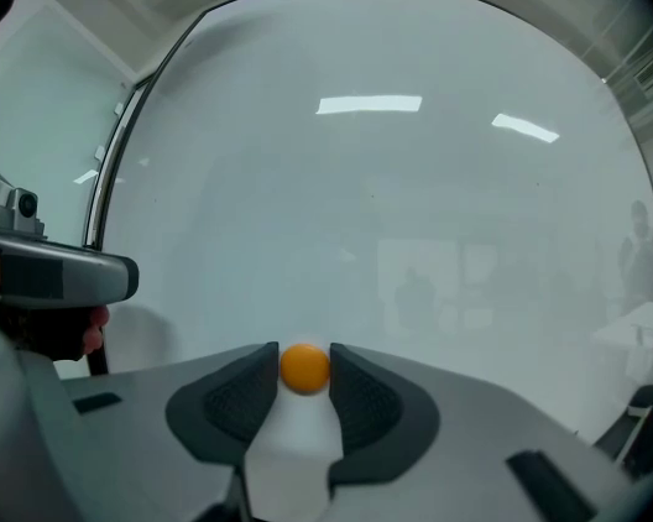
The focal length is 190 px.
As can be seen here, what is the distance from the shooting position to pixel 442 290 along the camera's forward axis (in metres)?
0.113

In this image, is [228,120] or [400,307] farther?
[228,120]

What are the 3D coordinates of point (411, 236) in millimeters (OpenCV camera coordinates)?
(55, -15, 118)

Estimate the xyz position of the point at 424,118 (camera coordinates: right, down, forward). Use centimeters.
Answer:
(8.6, -11.8, 12.6)

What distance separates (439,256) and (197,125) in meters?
0.248

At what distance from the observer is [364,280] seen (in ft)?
0.381

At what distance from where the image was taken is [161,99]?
150 mm

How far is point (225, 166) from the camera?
12.9 centimetres

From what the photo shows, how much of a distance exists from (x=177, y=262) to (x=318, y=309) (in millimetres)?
118

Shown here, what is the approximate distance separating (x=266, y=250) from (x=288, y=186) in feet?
0.160

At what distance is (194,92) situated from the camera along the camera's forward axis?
146mm

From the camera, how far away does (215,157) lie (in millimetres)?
131

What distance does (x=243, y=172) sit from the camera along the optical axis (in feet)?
0.420

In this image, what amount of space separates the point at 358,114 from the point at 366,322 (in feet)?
0.516

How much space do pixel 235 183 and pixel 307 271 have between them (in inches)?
3.51

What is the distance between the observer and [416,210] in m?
0.119

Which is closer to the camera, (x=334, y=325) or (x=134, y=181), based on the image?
(x=334, y=325)

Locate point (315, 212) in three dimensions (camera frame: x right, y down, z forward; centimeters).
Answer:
(-0.7, -3.3, 12.2)

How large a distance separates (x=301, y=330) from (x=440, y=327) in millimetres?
90

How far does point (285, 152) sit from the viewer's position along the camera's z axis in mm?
128
